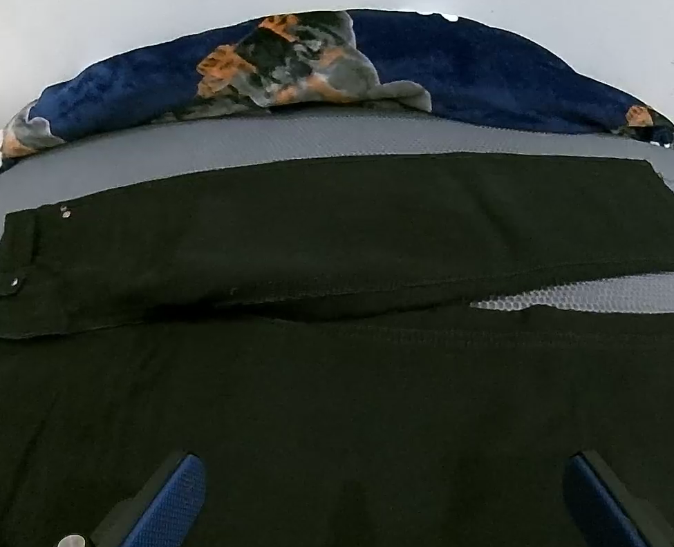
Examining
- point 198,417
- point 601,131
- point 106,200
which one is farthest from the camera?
point 601,131

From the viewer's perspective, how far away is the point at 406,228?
0.33 metres

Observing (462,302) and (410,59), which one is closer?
(462,302)

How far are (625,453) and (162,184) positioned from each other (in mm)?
452

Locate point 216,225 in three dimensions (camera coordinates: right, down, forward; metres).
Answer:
(-0.101, -0.041, 0.346)

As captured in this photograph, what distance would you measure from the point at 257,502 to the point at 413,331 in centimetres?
14.0

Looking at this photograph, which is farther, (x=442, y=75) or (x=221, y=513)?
(x=442, y=75)

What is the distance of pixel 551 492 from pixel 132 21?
71.8 centimetres

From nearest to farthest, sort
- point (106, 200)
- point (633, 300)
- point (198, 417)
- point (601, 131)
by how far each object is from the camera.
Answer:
point (198, 417), point (633, 300), point (106, 200), point (601, 131)

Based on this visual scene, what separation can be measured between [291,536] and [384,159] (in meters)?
0.34

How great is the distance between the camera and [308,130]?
0.47m

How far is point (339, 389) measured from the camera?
0.780 feet

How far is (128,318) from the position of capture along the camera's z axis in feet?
0.91

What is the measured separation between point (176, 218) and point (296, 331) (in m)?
0.17

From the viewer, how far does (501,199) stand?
359 millimetres

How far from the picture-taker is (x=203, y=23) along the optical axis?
505 mm

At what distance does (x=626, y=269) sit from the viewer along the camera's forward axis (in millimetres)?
294

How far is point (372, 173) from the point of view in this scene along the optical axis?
394 mm

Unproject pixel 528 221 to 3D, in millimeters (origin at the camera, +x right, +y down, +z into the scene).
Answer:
(160, -48, 335)

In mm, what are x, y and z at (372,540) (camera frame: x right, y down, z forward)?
(14, 127, 176)

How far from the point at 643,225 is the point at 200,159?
1.524ft

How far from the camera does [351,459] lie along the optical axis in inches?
8.15

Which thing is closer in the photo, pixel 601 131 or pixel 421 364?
pixel 421 364
